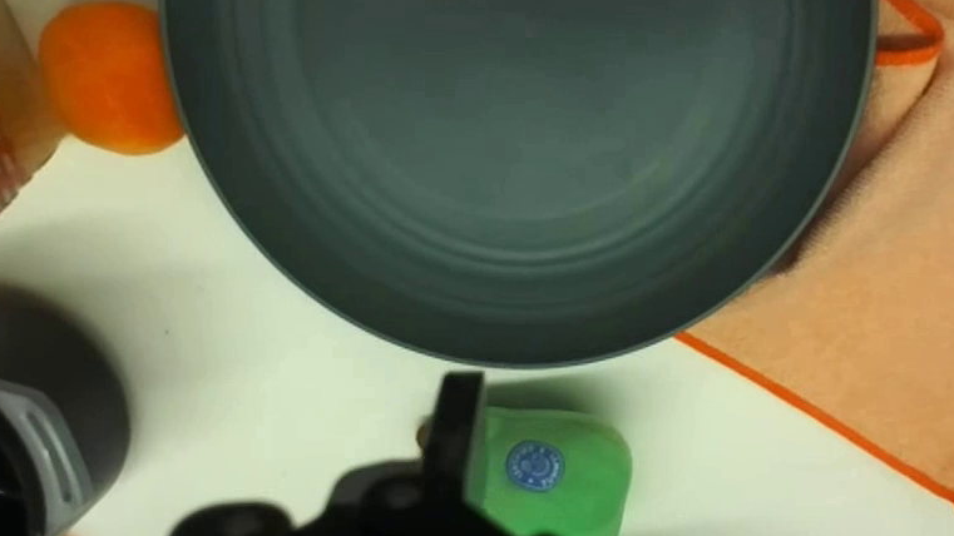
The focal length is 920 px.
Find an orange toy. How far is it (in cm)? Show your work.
Pixel: (102, 60)
Edges: (90, 2), (124, 153)
Apparent size = sqrt((124 - 90)^2 + (153 - 2)^2) = 155 px
Physical size: about 5.4 cm
Depth = focal length * physical size / apparent size = 920 * 5.4 / 155 = 32.1 cm
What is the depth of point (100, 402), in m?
0.381
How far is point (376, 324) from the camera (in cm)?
36.2
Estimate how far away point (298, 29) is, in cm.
35.3
